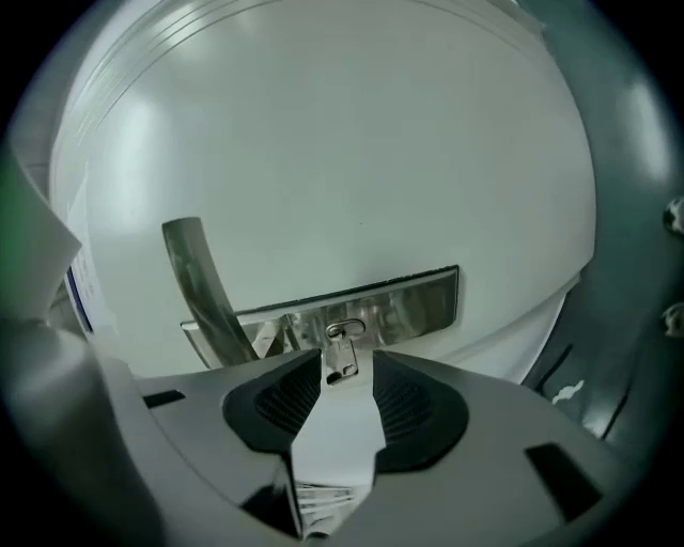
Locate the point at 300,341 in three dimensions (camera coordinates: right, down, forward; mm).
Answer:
(-43, 67, 147)

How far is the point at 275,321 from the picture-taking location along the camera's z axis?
0.450ft

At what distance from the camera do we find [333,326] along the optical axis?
142 millimetres

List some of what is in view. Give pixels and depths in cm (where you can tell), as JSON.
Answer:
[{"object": "small metal key", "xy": [343, 349]}, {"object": "plate", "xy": [412, 303], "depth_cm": 14.0}]

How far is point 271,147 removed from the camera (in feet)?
0.339

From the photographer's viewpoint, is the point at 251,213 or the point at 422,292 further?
the point at 422,292

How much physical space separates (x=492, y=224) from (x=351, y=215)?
148 mm

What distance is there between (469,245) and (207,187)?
0.250 m

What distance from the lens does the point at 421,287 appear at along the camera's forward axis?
137mm

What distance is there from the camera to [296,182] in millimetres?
113

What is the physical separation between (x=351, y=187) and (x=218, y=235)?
121 millimetres

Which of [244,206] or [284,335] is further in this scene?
[284,335]

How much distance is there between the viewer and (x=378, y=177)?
0.376 feet

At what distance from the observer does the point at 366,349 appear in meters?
0.152

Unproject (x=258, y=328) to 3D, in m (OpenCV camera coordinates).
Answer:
(-0.083, 0.053, 0.138)

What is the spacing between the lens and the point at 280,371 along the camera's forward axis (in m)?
0.063

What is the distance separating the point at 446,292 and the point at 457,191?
9.5cm
